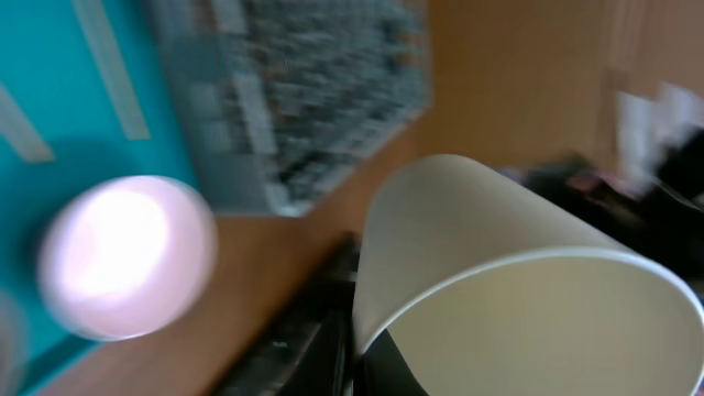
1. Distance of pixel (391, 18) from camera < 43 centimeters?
nope
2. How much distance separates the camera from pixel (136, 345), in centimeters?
31.1 centimeters
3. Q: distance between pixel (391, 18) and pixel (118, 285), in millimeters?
593 millimeters
